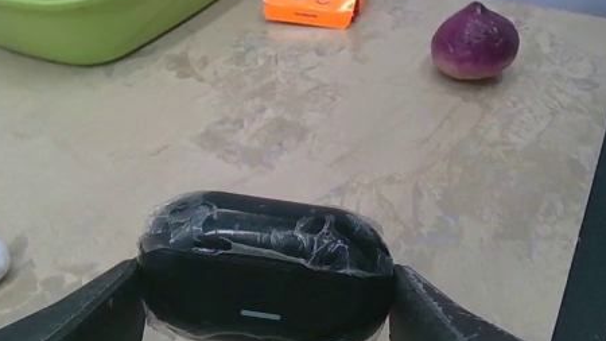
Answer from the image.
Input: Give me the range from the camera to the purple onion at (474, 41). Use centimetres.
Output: About 44.8 cm from the camera.
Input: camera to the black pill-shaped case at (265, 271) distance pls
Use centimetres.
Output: Roughly 12.6 cm from the viewpoint.
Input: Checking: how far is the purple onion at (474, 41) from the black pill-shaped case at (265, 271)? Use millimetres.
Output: It comes to 391 mm.
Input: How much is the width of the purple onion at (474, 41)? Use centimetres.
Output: Probably around 7.0 cm.
